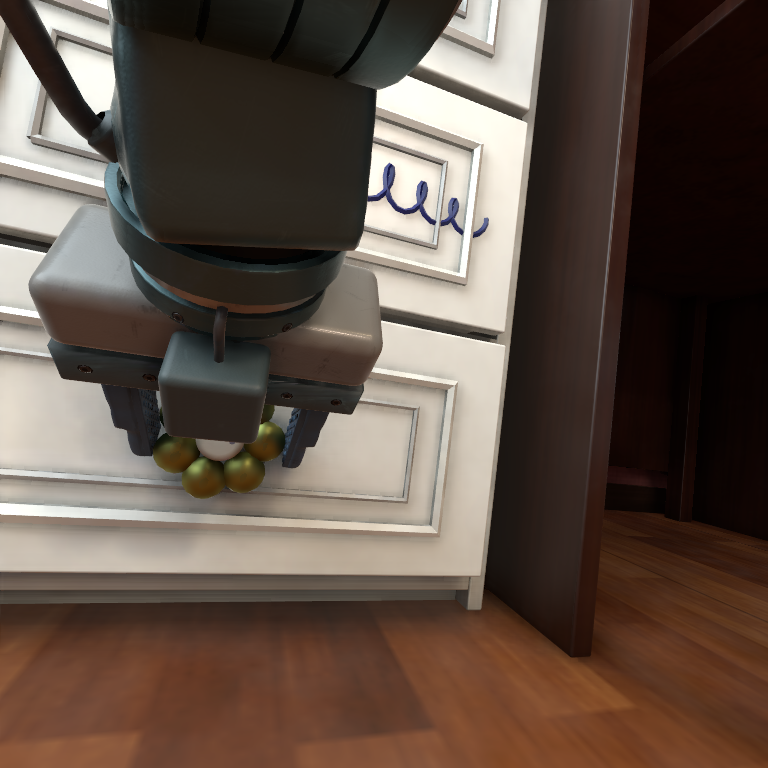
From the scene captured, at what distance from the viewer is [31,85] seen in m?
0.235

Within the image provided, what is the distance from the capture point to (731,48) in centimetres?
36.0

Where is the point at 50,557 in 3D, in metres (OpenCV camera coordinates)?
(-0.184, 0.096, 0.228)

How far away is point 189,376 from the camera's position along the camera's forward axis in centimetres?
12.6

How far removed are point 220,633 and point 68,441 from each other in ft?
0.474

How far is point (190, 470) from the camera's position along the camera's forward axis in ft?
0.745

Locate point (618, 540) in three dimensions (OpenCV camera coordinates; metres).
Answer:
(0.363, 0.242, 0.640)

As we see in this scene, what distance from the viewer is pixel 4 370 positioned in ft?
0.737

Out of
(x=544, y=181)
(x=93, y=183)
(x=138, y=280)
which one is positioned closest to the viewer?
(x=138, y=280)

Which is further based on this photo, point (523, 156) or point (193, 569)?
point (523, 156)

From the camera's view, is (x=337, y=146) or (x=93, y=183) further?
(x=93, y=183)

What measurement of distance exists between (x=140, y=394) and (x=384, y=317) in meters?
0.178

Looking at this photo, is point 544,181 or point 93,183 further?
point 544,181

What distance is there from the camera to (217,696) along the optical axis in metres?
0.201

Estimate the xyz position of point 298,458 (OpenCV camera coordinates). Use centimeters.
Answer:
(-5.0, 4.3, 24.1)

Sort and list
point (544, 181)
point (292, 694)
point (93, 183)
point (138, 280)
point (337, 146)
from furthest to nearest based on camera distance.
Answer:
point (544, 181)
point (93, 183)
point (292, 694)
point (138, 280)
point (337, 146)

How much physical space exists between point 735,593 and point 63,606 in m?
0.630

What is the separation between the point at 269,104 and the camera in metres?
0.091

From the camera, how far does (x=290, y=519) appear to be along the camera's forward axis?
0.864 feet

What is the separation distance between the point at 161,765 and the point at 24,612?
0.516 ft

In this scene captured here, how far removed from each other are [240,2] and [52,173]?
23.7 centimetres

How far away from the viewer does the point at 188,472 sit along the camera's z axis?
0.744 feet

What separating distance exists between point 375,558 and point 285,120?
0.262m
